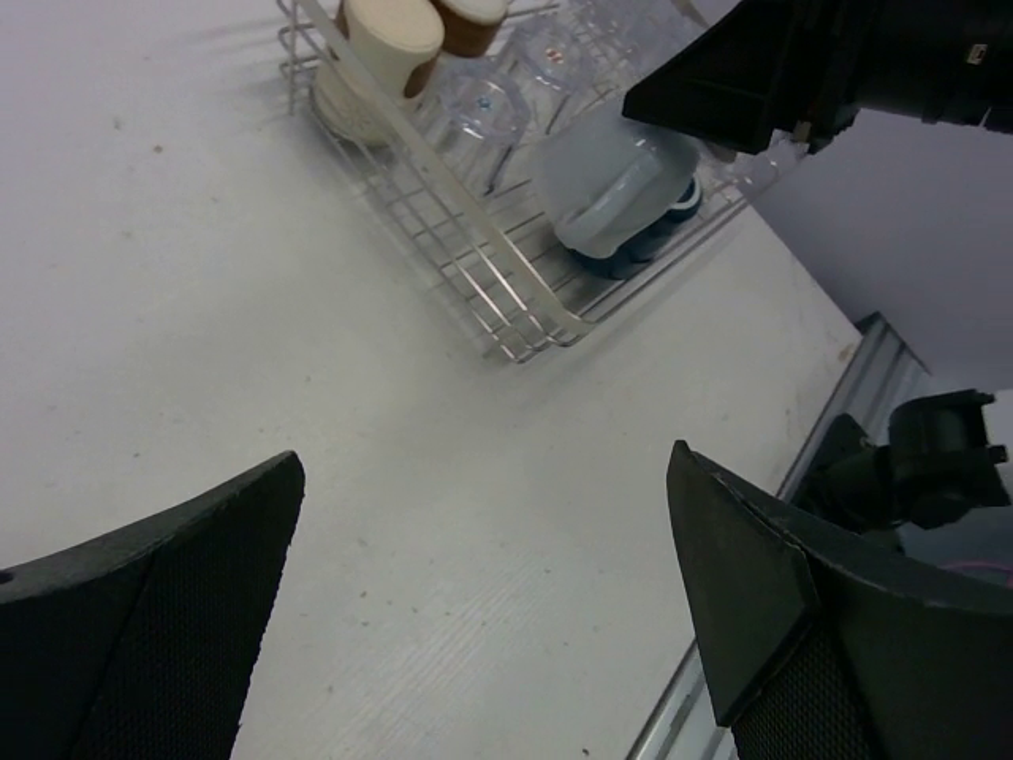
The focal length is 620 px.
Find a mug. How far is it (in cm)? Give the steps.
Position in the image: (610, 174)
Edges: (573, 121), (650, 224)
Size in pixels = sqrt((650 - 573)**2 + (224 - 121)**2) = 129 px
Actual size ~ 7.4 cm
Depth = focal length * actual size / size in pixels = 620 * 7.4 / 129 = 35.6 cm
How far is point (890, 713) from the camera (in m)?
0.068
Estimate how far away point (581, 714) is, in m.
0.380
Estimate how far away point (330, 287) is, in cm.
41.4
